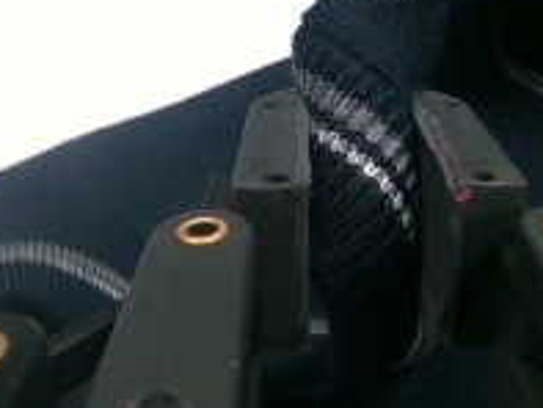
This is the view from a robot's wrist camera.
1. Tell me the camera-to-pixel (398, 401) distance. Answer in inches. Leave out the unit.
6.9
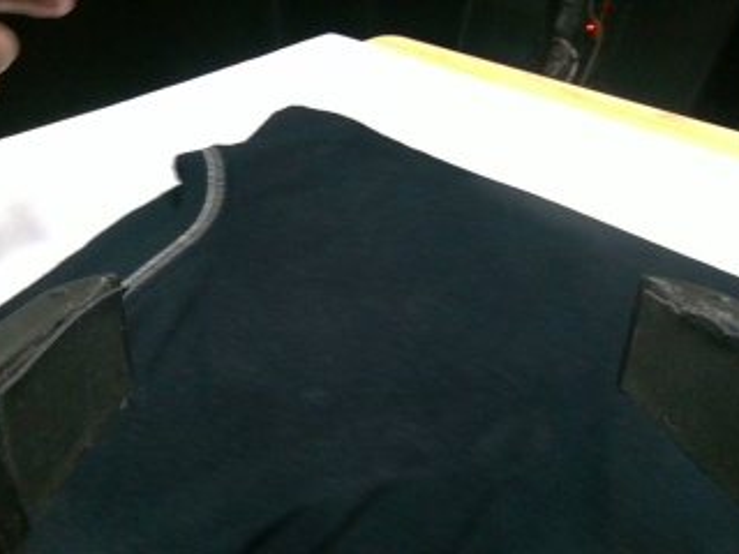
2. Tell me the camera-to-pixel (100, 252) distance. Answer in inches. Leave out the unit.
10.2
